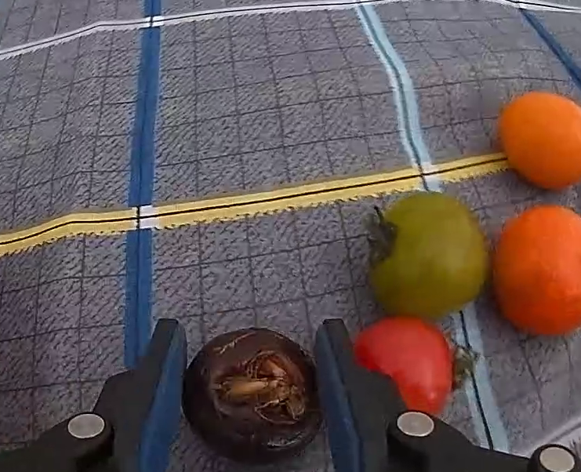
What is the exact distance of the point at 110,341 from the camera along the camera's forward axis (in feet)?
0.456

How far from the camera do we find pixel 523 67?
8.10 inches

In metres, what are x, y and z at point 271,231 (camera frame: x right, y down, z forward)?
(-0.006, -0.001, 0.161)

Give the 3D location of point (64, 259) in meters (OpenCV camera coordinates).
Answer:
(-0.075, 0.009, 0.149)

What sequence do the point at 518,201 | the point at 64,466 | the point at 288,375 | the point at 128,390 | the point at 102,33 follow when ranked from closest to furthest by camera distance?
the point at 64,466
the point at 128,390
the point at 288,375
the point at 518,201
the point at 102,33

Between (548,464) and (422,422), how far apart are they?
0.083ft

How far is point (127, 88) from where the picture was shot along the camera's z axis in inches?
7.32

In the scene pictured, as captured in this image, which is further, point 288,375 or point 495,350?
point 495,350

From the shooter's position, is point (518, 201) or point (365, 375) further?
point (518, 201)

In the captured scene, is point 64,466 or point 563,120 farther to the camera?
point 563,120

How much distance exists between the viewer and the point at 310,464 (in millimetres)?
128

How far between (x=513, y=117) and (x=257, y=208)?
102mm

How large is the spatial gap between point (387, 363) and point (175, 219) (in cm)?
8.5

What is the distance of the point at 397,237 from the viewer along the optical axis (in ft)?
0.427

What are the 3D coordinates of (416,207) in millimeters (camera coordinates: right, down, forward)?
(36, -8, 132)

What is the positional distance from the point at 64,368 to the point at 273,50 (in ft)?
0.503

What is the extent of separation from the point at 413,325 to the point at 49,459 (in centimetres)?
9.2

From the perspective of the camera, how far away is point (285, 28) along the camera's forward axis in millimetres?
208

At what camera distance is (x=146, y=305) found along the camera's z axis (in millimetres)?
146

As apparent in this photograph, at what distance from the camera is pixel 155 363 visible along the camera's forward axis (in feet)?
0.336

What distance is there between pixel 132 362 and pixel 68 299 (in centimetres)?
3.0

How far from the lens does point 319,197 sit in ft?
0.549

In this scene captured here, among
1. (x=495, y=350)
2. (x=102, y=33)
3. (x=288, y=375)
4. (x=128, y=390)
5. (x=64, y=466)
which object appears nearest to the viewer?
(x=64, y=466)
